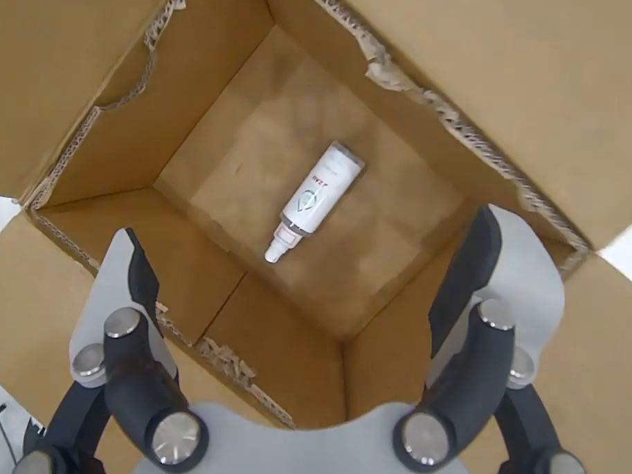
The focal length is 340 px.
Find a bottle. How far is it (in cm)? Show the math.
Position in the image: (337, 168)
Opposite edges: (268, 261), (350, 151)
Apparent span = sqrt((350 - 268)**2 + (261 - 151)**2) = 137 px
Actual span ~ 14.0 cm
Depth = focal length * actual span / apparent span = 340 * 14.0 / 137 = 34.7 cm
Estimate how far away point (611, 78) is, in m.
0.182
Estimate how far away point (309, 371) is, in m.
0.302
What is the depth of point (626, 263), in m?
0.363
